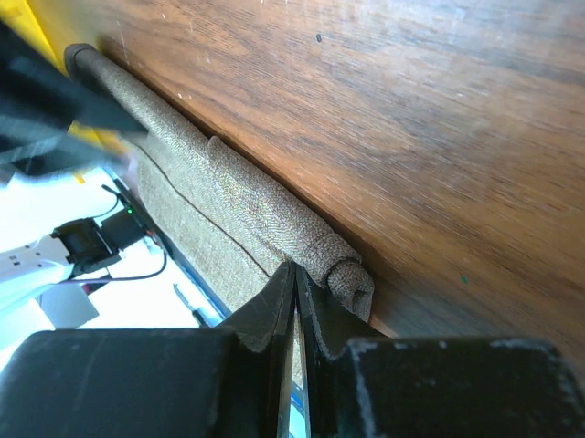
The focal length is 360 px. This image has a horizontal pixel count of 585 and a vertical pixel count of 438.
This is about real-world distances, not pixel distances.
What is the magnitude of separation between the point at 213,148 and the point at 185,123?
0.03 metres

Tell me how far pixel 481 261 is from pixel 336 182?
0.04 m

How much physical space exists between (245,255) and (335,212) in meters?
0.09

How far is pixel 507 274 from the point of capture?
0.07 metres

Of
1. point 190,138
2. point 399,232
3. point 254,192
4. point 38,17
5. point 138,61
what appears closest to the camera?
point 399,232

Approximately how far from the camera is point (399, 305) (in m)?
0.12

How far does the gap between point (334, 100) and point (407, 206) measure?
0.03 meters

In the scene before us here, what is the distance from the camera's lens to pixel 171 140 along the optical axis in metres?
0.16

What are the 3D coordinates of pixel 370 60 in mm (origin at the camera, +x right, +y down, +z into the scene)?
(14, -32, 69)

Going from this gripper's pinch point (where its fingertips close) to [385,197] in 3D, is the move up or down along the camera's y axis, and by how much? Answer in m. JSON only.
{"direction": "up", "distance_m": 0.025}

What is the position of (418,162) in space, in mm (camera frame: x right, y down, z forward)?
(24, -13, 74)

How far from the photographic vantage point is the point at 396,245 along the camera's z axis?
97mm

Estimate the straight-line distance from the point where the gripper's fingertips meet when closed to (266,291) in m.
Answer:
0.04

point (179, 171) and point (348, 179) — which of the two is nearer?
point (348, 179)

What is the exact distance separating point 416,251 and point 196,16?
0.314 feet

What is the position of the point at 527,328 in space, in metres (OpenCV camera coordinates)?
(0.049, 0.022, 0.077)

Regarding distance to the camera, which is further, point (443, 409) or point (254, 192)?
point (254, 192)

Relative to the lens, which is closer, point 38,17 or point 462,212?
point 462,212

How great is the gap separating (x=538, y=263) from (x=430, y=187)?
0.080 feet

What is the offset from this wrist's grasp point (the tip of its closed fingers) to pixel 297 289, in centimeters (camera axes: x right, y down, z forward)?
(0.1, 0.3, -3.4)

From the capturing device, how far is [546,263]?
0.06 meters

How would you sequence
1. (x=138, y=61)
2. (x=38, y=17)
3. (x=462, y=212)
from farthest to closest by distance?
(x=38, y=17) > (x=138, y=61) > (x=462, y=212)

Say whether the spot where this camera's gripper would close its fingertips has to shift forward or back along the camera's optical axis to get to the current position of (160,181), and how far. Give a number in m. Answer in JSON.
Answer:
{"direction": "forward", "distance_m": 0.103}

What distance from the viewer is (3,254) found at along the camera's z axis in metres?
0.50

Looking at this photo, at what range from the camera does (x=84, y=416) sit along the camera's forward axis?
0.03 metres

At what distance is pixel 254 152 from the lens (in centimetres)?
13.4

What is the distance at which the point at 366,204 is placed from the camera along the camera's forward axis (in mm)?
97
